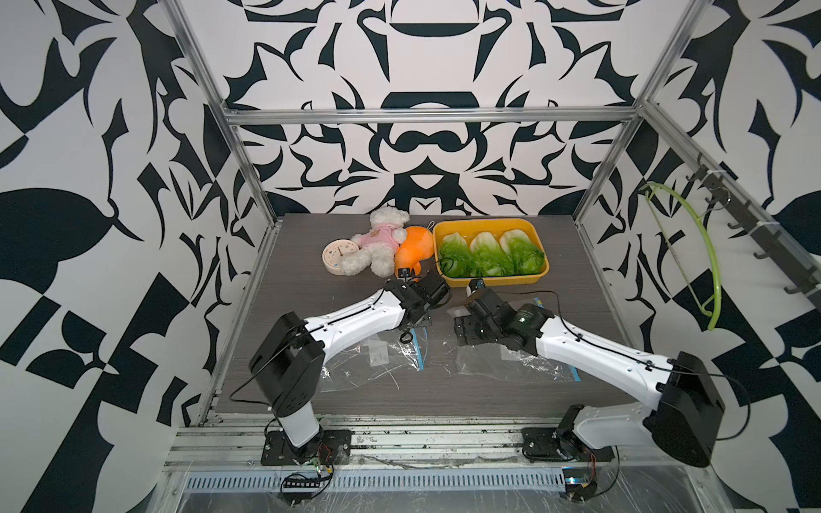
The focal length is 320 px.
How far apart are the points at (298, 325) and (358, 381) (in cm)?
41.9
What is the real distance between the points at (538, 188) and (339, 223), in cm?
75.1
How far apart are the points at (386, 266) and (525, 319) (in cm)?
46.4
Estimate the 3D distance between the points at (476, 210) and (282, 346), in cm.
94.0
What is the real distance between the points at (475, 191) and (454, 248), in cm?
30.1
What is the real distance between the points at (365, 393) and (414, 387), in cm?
12.7
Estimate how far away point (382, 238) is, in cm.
105.2
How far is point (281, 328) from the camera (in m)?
0.474
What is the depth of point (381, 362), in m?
0.874
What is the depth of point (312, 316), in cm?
50.0
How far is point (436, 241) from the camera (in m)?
1.092
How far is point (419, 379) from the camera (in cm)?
85.8
